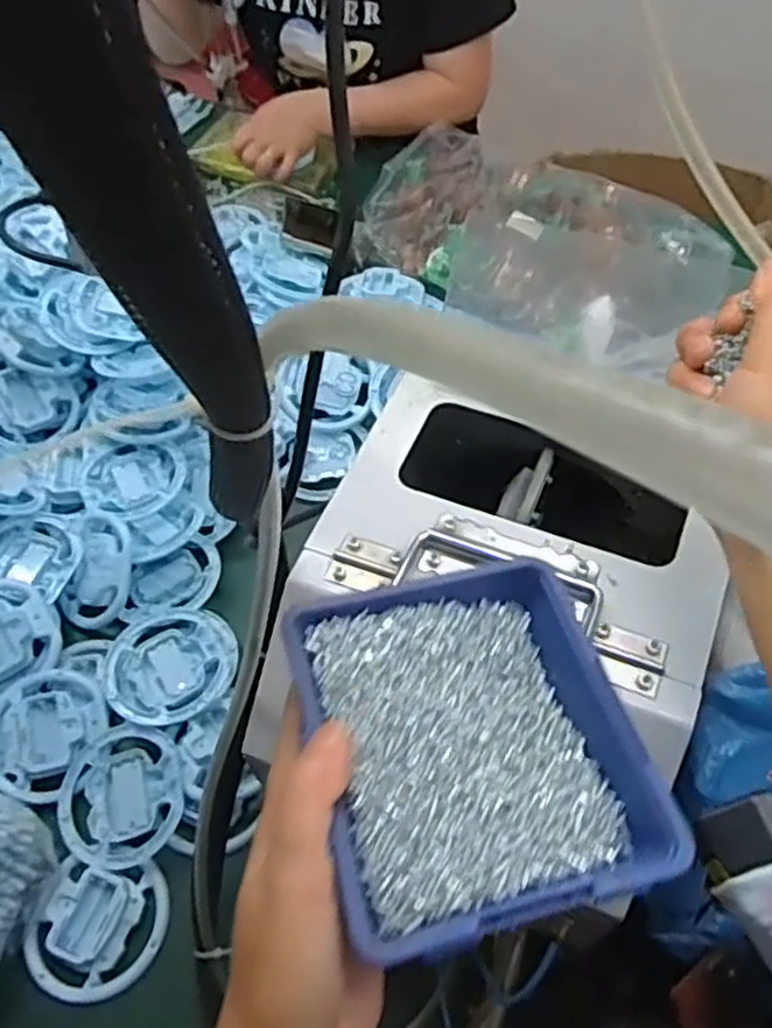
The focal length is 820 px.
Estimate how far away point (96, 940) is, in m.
0.596
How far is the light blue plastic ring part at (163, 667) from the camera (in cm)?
70.4
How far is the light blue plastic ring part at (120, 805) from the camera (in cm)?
65.1
